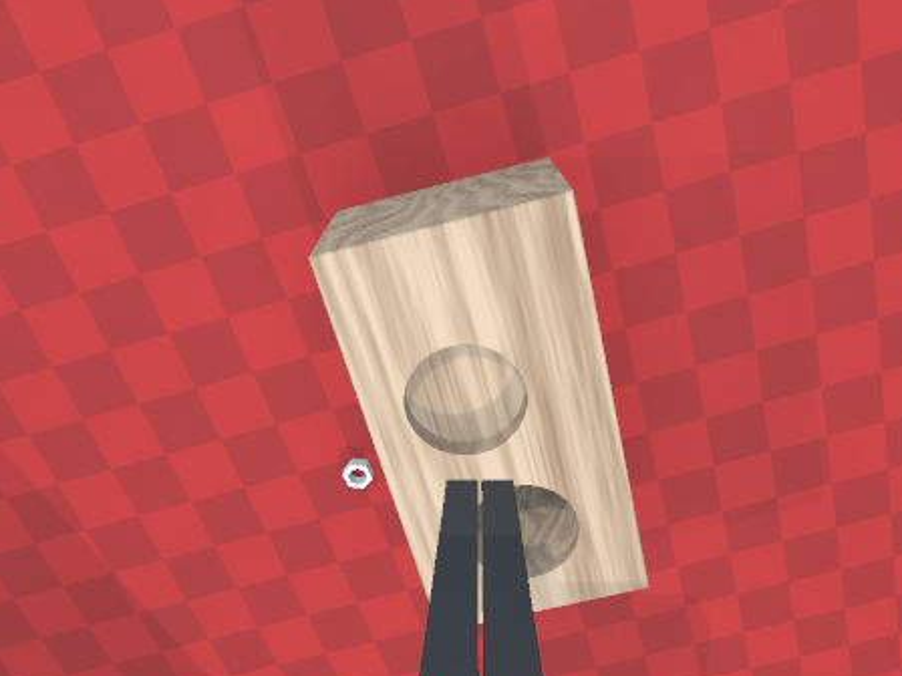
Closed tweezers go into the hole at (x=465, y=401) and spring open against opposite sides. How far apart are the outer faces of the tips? 1.4 inches
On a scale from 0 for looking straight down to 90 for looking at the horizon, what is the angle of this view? 22 deg
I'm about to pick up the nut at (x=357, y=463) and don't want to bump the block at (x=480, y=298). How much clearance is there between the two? 0.7 inches
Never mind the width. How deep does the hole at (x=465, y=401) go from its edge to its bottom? 0.3 inches
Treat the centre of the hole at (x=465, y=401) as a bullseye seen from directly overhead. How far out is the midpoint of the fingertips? 0.5 inches
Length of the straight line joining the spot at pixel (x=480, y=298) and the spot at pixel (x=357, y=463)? 4.1 inches
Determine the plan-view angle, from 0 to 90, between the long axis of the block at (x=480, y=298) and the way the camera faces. 15 deg
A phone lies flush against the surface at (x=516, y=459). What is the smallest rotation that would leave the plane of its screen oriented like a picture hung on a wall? 90 deg
